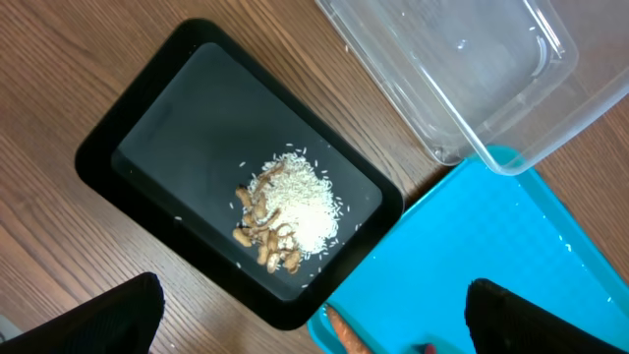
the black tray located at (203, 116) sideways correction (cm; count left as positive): 11
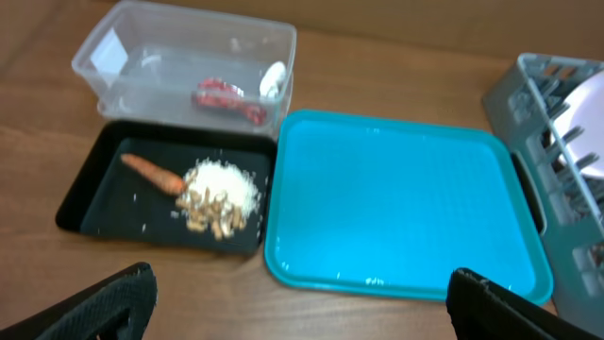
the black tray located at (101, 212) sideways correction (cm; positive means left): 28
